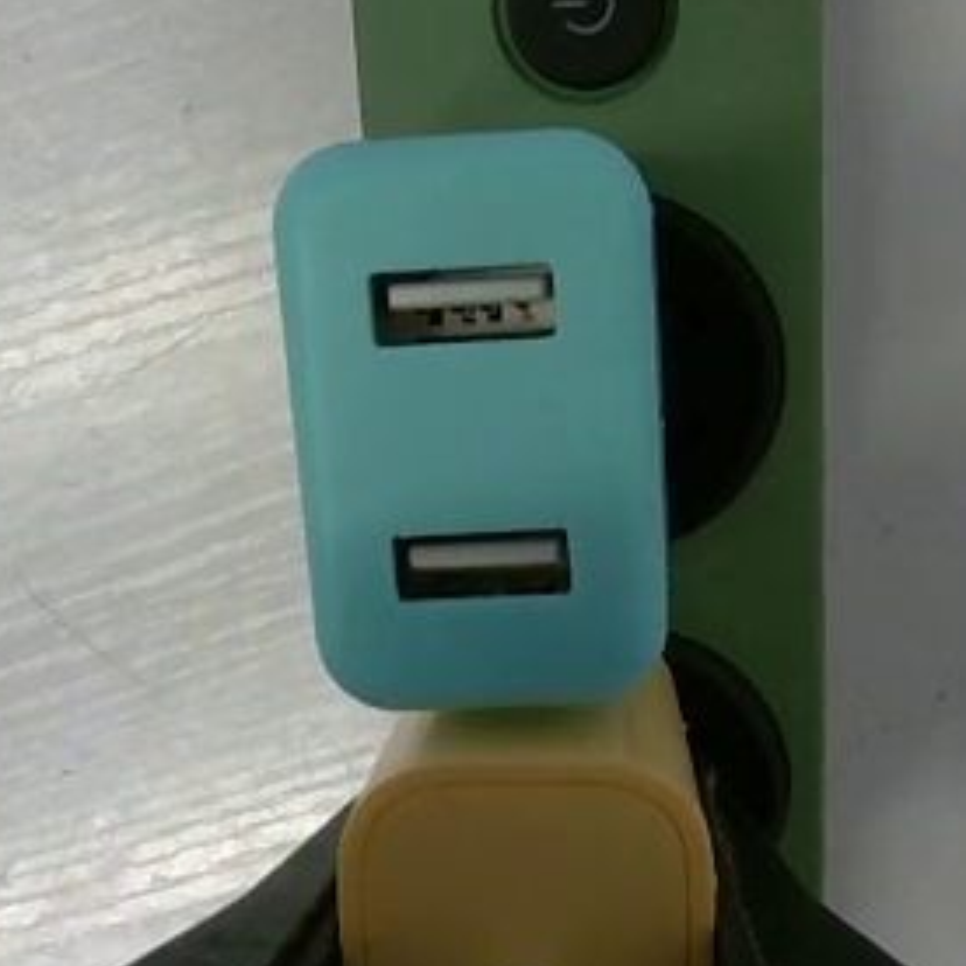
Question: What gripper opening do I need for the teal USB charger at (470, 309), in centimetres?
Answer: The teal USB charger at (470, 309) is roughly 2.4 centimetres across.

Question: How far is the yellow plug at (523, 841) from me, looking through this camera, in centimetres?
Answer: The yellow plug at (523, 841) appears at a camera distance of 10.1 centimetres.

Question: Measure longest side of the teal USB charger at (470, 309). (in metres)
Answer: The overall length of the teal USB charger at (470, 309) works out to 0.038 metres.

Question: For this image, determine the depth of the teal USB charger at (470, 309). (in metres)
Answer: The teal USB charger at (470, 309) sits 0.089 metres from the camera.

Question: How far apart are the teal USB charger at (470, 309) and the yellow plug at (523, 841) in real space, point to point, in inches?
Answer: From the teal USB charger at (470, 309) to the yellow plug at (523, 841) it is 1.5 inches.

